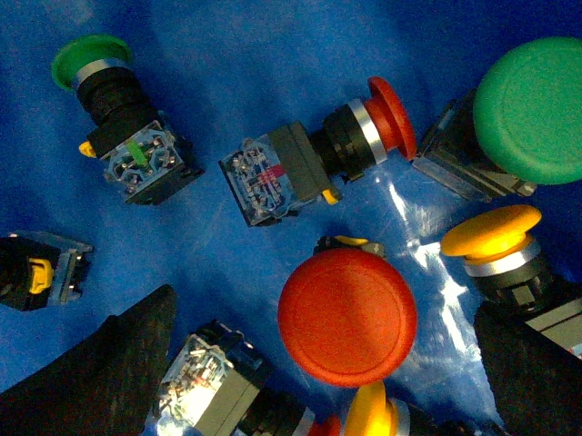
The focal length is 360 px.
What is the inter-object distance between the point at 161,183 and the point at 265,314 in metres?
0.078

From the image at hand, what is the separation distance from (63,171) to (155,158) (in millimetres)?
75

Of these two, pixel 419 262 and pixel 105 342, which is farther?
pixel 419 262

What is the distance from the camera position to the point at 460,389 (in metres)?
0.160

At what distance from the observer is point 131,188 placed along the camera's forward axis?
0.528ft

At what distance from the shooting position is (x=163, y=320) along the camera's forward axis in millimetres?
86

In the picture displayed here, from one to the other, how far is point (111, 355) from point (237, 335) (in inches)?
4.14

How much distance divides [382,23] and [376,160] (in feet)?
0.242

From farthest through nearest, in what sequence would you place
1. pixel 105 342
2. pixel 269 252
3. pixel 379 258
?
pixel 269 252
pixel 379 258
pixel 105 342

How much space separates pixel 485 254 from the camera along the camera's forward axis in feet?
0.453

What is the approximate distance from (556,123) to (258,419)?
0.479 ft

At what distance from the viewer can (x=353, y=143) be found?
0.472 ft

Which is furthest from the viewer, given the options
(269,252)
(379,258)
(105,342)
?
(269,252)

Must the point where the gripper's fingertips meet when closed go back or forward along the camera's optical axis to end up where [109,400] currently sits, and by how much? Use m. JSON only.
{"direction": "back", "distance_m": 0.037}

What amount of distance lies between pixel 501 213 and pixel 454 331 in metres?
0.058

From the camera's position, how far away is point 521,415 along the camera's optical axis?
8.3cm

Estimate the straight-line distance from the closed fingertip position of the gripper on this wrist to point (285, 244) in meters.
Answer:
0.077

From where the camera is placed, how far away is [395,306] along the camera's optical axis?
0.096 metres

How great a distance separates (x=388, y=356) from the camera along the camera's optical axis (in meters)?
0.096

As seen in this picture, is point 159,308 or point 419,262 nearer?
point 159,308

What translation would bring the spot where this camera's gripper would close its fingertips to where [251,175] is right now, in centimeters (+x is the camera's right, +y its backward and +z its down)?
(-2.5, -5.0, -4.1)

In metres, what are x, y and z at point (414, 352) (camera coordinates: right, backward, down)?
(0.056, -0.164, 0.060)

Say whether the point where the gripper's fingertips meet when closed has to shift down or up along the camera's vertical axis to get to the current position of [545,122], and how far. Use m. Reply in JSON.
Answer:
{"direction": "up", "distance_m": 0.047}

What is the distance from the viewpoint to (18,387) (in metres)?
0.062

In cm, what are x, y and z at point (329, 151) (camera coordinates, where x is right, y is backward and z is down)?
(1.6, -14.8, -2.9)

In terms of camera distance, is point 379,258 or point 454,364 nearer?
point 379,258

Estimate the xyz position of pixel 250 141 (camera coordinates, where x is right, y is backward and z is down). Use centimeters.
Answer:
(-1.7, -15.2, -3.4)
